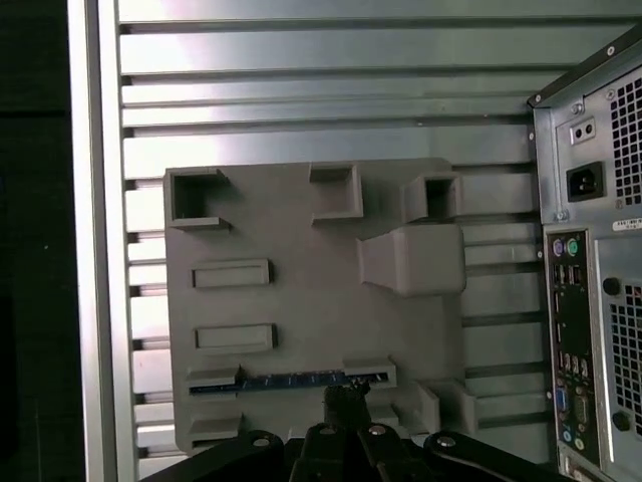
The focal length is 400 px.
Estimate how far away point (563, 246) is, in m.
0.28
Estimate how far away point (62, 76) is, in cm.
108.3
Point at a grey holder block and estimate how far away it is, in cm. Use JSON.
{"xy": [415, 260], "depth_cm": 16.0}
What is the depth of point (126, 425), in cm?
29.0
